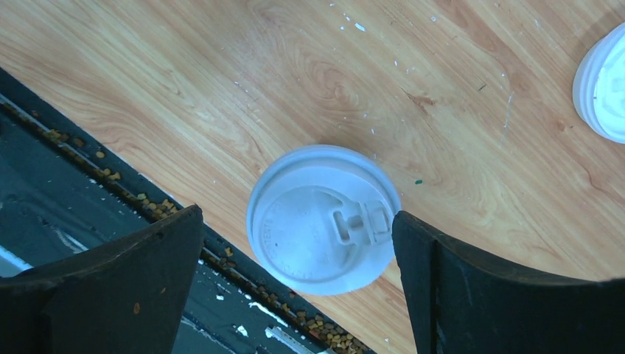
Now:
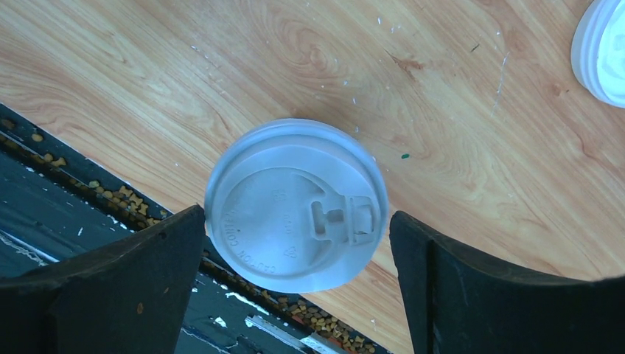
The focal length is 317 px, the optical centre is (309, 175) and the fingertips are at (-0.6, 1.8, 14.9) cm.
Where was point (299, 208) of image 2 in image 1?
[323, 218]
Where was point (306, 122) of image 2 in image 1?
[330, 147]
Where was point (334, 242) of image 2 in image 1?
[358, 245]
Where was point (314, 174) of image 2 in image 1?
[337, 190]
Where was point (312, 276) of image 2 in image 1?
[344, 277]
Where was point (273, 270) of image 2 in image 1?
[310, 276]
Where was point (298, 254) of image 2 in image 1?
[330, 259]
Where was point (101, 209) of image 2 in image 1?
[146, 219]
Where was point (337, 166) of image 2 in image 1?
[357, 182]
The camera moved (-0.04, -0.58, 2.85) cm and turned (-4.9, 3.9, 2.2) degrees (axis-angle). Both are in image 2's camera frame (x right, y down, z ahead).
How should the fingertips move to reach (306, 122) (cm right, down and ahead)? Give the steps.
Same point in image 1: (330, 147)
Lens distortion: small
With the camera's turn undone = (330, 147) rotated by (4.9, -3.9, -2.2) degrees = (307, 119)
Disparity in y = 119 - 122 = -3 px, too small to triangulate
Estimated depth: about 14.1 cm
Right of the camera = (x - centre x) * depth / focal length = (306 - 309) * 14.1 / 317 = -0.1 cm
Down from the camera = (y - centre y) * depth / focal length = (122 - 175) * 14.1 / 317 = -2.4 cm
Offset = (right, down, depth) - fingertips = (-0.1, -2.4, 14.1) - (-0.6, 1.8, 14.9) = (0.5, -4.2, -0.8) cm
Between the fingers? no
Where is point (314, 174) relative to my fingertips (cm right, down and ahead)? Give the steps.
Same point in image 1: (337, 190)
Lens distortion: small, but the parallax is too slight for a reliable depth
Estimated depth: about 13.6 cm
Right of the camera = (x - centre x) * depth / focal length = (314 - 309) * 13.6 / 317 = 0.2 cm
Down from the camera = (y - centre y) * depth / focal length = (174 - 175) * 13.6 / 317 = 0.0 cm
Offset = (right, down, depth) - fingertips = (0.2, 0.0, 13.6) - (-0.6, 1.8, 14.9) = (0.8, -1.8, -1.3) cm
Between the fingers? no
